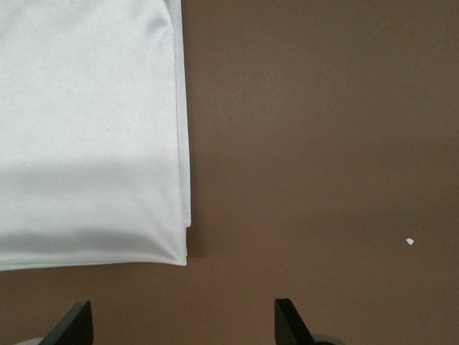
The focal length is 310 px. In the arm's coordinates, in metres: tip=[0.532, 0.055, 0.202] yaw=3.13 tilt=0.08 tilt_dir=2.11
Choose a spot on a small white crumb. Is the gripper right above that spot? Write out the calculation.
Small white crumb: pixel (408, 241)
Going straight down, the gripper lands at: (186, 210)
Error right in the image ≈ 0.279 m
Error up in the image ≈ -0.049 m
Image right, in the arm's axes = (cos(yaw), sin(yaw)) = (cos(3.13), sin(3.13)) = (-1.000, 0.012)
Image up, in the arm's axes = (-sin(yaw), cos(yaw)) = (-0.012, -1.000)
Move = error right × image right + error up × image up = 0.279 × (-1.000, 0.012) + (-0.049) × (-0.012, -1.000) = (-0.278, 0.052) m
New position = tip + move = (0.532, 0.055) + (-0.278, 0.052) = (0.254, 0.107) m
Length of the move = √((-0.278)² + 0.052²) = 0.283 m
Lined up (within 0.02 m)? 0.283 ≥ 0.02, so no
